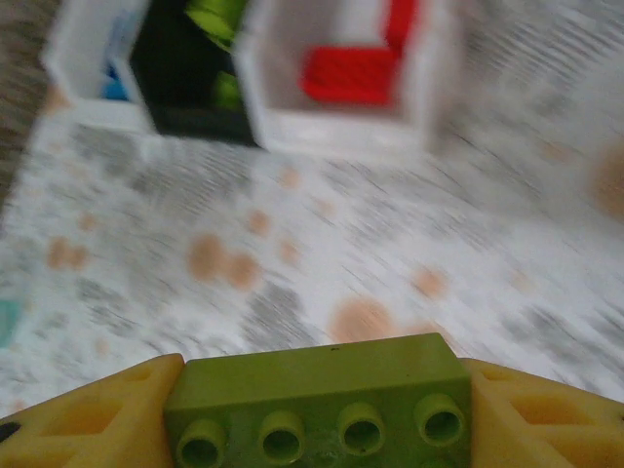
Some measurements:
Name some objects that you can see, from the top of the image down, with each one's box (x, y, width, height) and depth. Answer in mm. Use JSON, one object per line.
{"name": "black plastic bin", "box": [130, 0, 125, 145], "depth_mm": 323}
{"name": "white plastic bin", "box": [234, 0, 192, 162], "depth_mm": 246}
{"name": "white plastic bin", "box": [42, 0, 111, 132], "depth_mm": 365}
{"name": "red toy brick", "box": [383, 0, 37, 54], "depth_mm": 240}
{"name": "red toy brick", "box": [301, 47, 98, 58], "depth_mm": 266}

